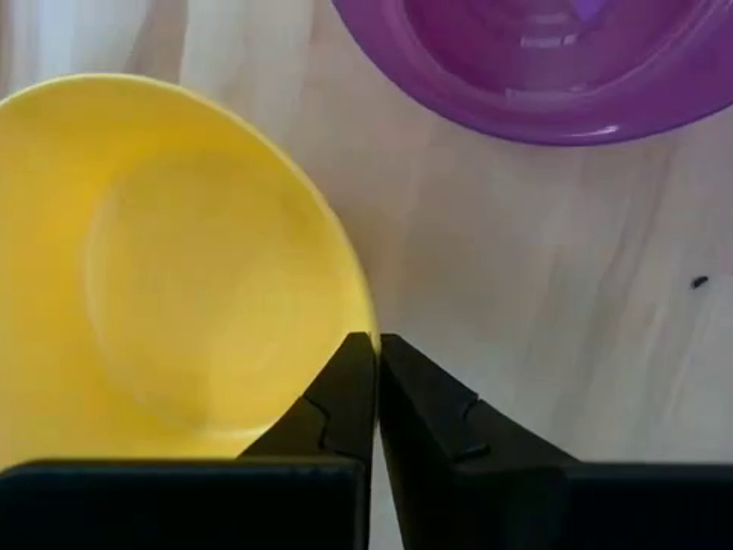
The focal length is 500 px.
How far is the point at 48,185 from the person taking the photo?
12.9cm

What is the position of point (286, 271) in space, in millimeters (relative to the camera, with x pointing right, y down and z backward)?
(-23, -1, -136)

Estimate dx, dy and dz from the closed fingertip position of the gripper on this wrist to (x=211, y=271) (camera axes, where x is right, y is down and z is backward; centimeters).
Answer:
(-4.7, -2.1, -3.1)

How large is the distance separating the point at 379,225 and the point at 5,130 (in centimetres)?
10.8

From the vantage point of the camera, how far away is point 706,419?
0.514ft

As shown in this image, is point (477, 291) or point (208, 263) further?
point (477, 291)

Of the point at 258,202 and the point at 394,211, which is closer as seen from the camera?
the point at 258,202

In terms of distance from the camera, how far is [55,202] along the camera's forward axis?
133 mm

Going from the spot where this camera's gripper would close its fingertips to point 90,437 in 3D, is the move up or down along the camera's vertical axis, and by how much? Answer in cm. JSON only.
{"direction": "down", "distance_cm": 2.7}

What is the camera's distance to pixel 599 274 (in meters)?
0.157

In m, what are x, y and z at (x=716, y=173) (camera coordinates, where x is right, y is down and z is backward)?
(0.099, -0.029, -0.147)

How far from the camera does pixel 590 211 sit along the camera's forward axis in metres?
0.155

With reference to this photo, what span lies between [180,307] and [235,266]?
0.022 metres

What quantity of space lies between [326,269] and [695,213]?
0.109m

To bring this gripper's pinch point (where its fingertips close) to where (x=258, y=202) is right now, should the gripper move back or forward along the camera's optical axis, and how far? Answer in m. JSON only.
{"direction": "forward", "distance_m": 0.024}

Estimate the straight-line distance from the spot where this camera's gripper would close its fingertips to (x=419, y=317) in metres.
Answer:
0.062

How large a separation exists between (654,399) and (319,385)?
0.417 ft

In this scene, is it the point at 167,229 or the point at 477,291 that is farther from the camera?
the point at 477,291

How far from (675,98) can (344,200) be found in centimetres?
9.5

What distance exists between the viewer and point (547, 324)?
16.2 cm

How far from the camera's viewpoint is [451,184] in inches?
6.38

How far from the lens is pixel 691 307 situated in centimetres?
15.3

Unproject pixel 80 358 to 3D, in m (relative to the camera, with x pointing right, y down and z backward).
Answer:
(-0.088, 0.026, -0.145)

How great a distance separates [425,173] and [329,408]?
0.358ft

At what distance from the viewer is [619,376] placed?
16.0 cm
